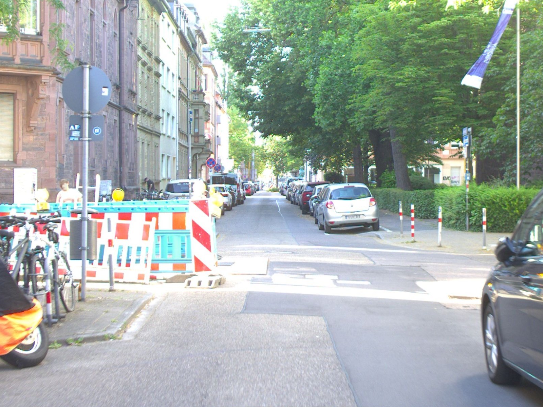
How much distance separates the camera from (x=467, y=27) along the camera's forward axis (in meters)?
41.9

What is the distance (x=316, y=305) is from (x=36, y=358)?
532 cm

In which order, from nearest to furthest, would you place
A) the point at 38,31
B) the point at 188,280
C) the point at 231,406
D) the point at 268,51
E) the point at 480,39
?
the point at 231,406
the point at 188,280
the point at 38,31
the point at 480,39
the point at 268,51

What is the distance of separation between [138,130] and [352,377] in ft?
142

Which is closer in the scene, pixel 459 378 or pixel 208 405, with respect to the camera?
pixel 208 405

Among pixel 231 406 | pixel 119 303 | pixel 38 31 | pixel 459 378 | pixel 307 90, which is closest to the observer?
pixel 231 406

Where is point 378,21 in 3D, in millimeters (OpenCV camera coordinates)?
(4146, -6960, 44789)

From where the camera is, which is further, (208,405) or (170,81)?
(170,81)

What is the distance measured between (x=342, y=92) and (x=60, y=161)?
1732cm

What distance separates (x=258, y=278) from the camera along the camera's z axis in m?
17.3

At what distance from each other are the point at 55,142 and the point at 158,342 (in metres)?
24.1

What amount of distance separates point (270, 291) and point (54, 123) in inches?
796

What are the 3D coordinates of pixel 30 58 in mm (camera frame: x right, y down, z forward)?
(-6801, -4063, 32888)

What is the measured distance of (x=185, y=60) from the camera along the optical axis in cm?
7923

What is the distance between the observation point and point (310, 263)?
20.1m

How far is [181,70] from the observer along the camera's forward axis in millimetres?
75183

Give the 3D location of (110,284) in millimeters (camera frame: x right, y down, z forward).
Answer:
(-2290, 1140, 16539)

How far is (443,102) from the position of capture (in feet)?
137

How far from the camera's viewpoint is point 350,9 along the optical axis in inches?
2273

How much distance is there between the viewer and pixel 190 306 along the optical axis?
14.0 meters

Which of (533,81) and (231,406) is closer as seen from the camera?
(231,406)

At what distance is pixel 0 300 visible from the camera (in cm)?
926

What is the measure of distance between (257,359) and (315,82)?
1892 inches
